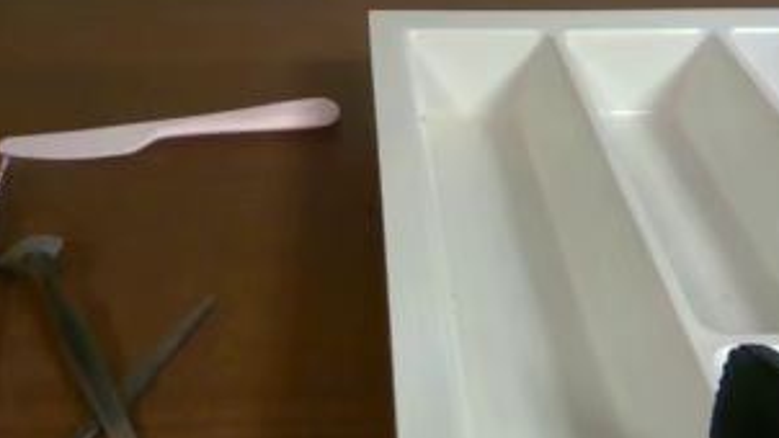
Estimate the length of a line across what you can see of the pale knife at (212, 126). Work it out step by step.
Actual span ≈ 17.3 cm
Endpoints: (1, 155), (339, 110)
Span in pixels = √((339 − 1)² + (155 − 110)²) = 341 px
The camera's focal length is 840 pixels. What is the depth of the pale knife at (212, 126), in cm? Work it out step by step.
Depth = focal length × actual span ÷ span in pixels = 840 × 17.3 ÷ 341 = 42.6 cm
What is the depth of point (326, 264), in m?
0.355
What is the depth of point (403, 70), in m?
0.404
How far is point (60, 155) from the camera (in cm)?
41.8
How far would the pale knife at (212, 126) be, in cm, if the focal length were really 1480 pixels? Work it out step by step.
Depth = focal length × actual span ÷ span in pixels = 1480 × 17.3 ÷ 341 = 75.1 cm
